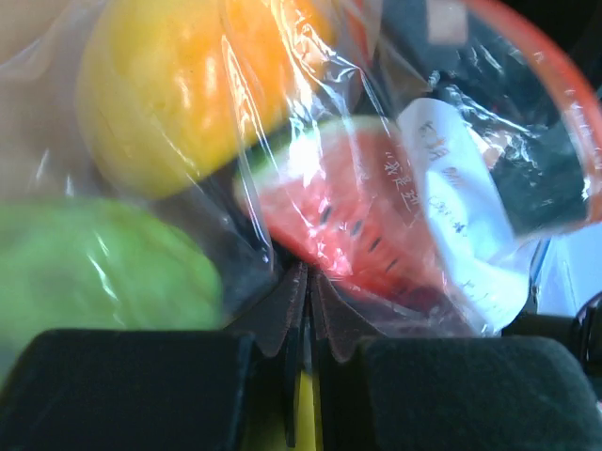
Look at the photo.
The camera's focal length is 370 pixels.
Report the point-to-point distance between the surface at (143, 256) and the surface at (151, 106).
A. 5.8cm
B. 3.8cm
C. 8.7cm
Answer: A
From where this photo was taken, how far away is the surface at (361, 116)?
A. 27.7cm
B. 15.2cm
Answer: B
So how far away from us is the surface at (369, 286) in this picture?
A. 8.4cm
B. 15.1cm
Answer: B
